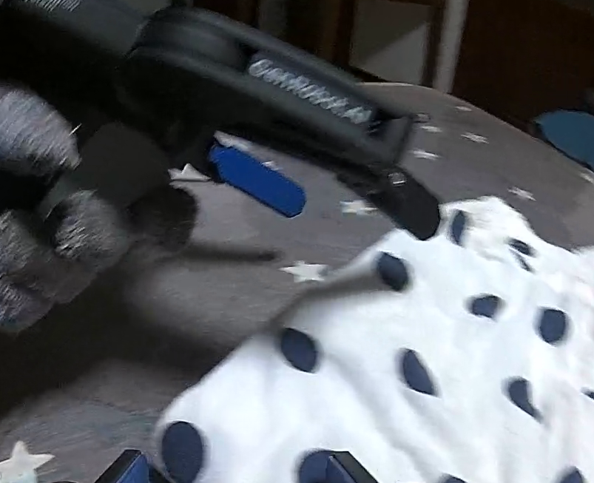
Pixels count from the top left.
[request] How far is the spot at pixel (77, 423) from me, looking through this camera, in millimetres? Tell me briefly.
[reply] It's about 203 millimetres away.
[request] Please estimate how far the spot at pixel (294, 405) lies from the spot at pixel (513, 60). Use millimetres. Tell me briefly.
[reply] I get 2543 millimetres.
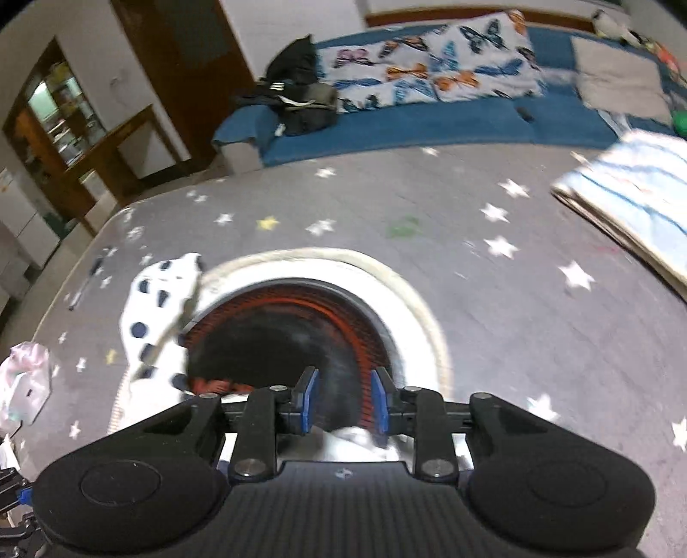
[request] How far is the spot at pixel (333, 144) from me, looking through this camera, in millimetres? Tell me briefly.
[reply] It's about 1167 millimetres away.
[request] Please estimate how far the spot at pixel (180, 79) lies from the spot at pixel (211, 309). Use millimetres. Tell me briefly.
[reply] I get 2423 millimetres.
